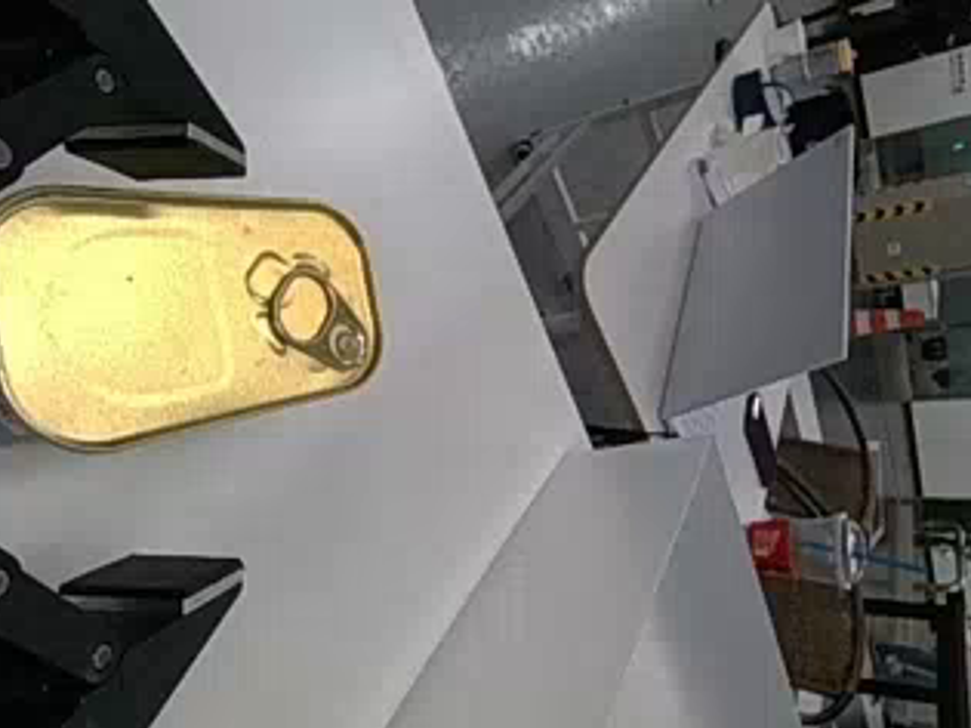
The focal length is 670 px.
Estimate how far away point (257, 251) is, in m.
0.176
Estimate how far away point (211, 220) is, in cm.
16.5
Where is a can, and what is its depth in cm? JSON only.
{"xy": [180, 316], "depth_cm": 15.7}
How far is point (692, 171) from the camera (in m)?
0.967
